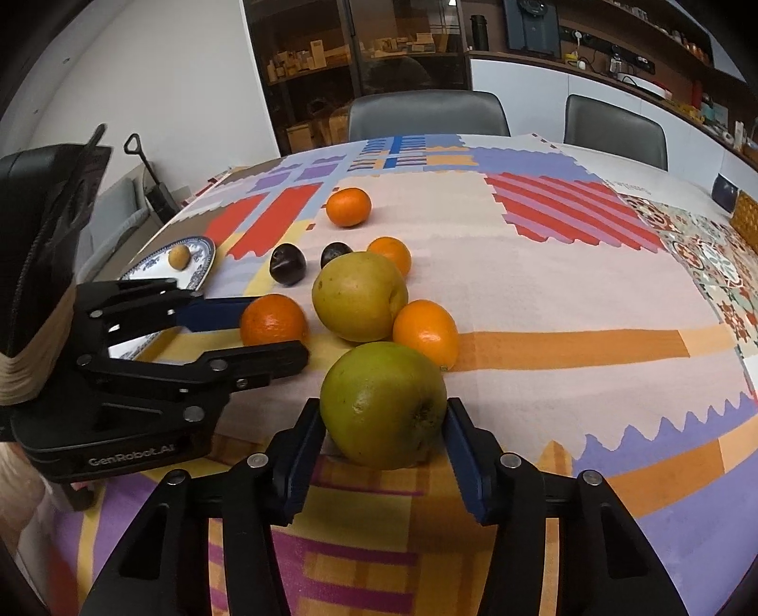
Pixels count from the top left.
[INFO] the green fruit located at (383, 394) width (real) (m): 0.045
